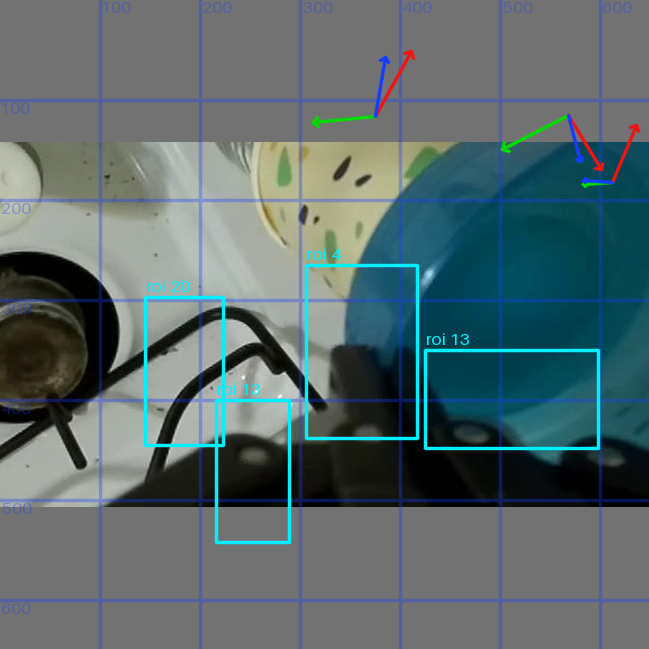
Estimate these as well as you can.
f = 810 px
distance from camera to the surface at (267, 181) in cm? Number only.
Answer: 27.9
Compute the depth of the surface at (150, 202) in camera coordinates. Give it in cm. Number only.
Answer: 40.8
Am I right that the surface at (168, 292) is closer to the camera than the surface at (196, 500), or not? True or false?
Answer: false
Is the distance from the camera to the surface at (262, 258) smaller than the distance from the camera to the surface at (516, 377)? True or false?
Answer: false
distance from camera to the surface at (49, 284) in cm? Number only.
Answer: 40.6
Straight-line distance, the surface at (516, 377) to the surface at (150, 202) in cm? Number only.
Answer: 24.2
